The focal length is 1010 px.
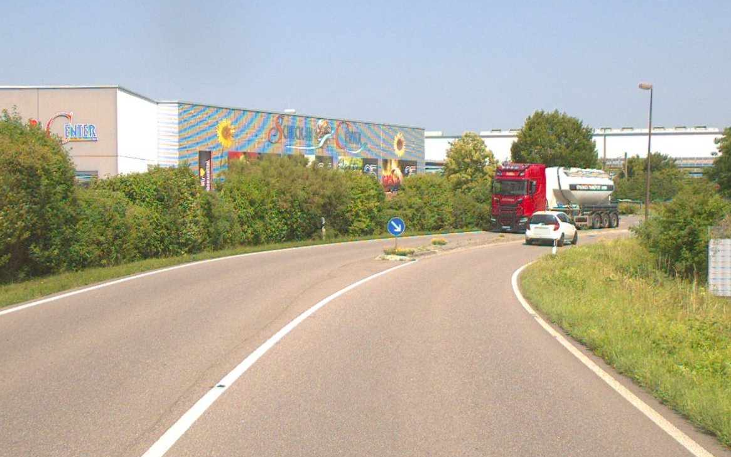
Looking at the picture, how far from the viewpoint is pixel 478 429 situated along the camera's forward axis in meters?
7.53

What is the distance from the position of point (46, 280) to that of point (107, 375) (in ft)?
36.5

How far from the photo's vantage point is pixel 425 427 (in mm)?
7515

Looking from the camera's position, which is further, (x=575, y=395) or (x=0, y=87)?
(x=0, y=87)

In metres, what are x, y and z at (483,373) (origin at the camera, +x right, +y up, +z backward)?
(1.21, -1.40, -10.35)

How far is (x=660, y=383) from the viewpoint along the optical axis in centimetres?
939

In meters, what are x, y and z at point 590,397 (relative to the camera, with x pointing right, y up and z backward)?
(1.98, -1.42, -8.96)

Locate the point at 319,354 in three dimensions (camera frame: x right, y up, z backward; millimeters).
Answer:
(-509, -1342, -11329)

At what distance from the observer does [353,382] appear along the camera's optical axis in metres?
9.62

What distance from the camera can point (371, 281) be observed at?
24372 mm

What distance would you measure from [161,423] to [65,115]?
4295 cm

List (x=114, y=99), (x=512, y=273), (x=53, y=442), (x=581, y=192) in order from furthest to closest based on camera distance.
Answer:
(x=581, y=192), (x=114, y=99), (x=512, y=273), (x=53, y=442)

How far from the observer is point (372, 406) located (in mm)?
8465

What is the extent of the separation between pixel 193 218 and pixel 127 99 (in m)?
19.8

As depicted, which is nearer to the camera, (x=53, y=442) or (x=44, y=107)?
(x=53, y=442)

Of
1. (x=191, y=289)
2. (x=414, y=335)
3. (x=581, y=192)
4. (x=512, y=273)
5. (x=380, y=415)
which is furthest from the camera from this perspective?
(x=581, y=192)

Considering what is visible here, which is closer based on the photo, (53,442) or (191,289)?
(53,442)

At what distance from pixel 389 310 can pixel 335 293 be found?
339 centimetres

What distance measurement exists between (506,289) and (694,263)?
18.0 metres

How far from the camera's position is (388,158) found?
75.8 meters

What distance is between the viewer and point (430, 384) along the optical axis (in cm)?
961

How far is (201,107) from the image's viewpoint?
189 ft

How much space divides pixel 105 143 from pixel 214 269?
23898 mm
